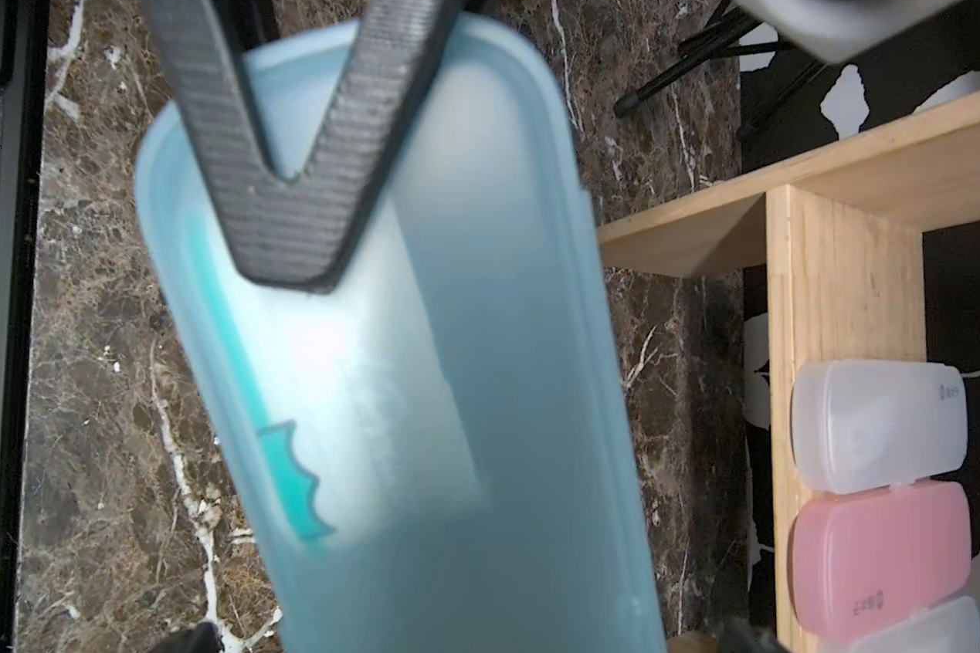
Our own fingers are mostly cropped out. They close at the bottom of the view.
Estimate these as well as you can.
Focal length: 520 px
**Question:** tcp to the light blue case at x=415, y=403 along the approach axis, how far
In metres, please. Leave out the unit.
**Answer:** 0.018

**Question:** Need the vertical delta between the gripper's pointing axis and the light blue case in end-effector coordinates. In metres, please.
**Answer:** 0.038 up

**Question:** How far to the side of the end effector does the light blue case lie in metres?
**Answer:** 0.009 left

